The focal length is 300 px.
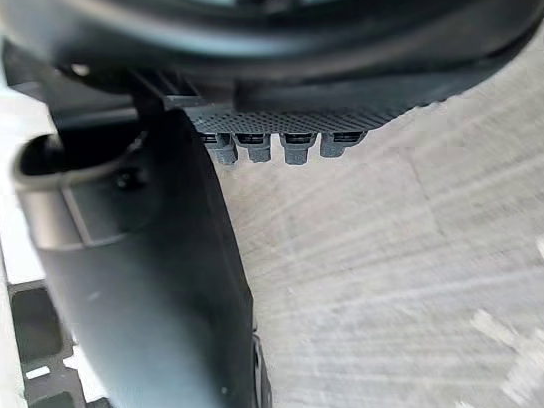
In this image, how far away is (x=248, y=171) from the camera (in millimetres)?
1044

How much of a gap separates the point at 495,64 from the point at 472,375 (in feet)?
2.419

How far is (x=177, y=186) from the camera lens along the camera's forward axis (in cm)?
6.1

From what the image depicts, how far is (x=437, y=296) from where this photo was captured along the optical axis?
62.3cm

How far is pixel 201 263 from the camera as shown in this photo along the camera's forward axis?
6.3 cm

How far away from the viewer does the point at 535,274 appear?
1.632 ft

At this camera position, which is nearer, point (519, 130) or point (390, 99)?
point (390, 99)

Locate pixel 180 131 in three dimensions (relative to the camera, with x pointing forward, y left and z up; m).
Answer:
(0.064, 0.019, 0.015)

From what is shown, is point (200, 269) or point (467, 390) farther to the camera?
point (467, 390)

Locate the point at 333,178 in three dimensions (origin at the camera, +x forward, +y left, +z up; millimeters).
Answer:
(780, -159, 67)

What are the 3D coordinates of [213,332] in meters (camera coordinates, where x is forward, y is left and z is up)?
(0.065, 0.013, -0.028)

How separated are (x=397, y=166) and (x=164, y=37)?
0.671 metres

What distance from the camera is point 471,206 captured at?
0.558 m

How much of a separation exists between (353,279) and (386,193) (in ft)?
0.791

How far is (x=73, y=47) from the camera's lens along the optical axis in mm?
51

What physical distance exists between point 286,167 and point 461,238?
49.3cm

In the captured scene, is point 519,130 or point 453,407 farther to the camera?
point 453,407

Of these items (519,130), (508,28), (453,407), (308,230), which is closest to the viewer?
(508,28)

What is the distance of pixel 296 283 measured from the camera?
926 millimetres

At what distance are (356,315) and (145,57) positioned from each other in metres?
0.824

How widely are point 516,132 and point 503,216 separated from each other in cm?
14.3

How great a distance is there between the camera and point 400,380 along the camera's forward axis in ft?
2.301

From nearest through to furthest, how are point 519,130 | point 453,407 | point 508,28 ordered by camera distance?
point 508,28 → point 519,130 → point 453,407
